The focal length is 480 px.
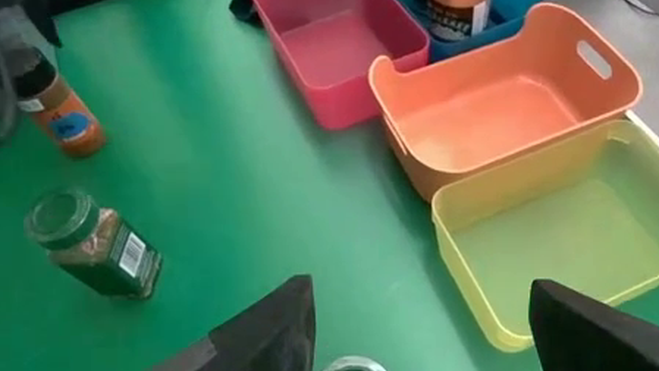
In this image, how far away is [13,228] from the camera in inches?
18.66

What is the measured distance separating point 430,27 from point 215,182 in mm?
259

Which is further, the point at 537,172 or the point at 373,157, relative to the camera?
the point at 373,157

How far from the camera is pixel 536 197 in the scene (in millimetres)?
403

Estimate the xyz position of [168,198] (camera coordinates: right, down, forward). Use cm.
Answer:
(-15.0, 1.3, 46.9)

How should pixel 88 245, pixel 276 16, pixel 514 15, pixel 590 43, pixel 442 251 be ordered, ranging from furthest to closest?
pixel 276 16
pixel 514 15
pixel 590 43
pixel 442 251
pixel 88 245

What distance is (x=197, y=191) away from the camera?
1.539 feet

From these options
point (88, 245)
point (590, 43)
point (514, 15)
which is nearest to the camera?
point (88, 245)

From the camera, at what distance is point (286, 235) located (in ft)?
1.401

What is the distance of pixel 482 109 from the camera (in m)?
0.473

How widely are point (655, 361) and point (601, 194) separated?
383 millimetres

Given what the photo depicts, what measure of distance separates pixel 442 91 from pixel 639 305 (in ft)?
0.849

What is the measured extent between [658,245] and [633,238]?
19 millimetres

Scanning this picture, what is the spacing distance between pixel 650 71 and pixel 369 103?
5.333ft

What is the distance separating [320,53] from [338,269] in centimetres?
27.0

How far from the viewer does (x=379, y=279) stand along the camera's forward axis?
39.0 centimetres

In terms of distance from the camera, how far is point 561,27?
434 millimetres

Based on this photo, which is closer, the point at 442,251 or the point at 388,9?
the point at 442,251

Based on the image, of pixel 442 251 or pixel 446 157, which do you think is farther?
pixel 446 157

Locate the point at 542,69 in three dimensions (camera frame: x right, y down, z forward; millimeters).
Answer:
(216, -118, 473)

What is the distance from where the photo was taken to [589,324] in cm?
7.8

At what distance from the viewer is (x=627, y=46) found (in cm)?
170.8

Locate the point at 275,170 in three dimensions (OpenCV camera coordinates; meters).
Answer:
(-0.051, -0.013, 0.471)
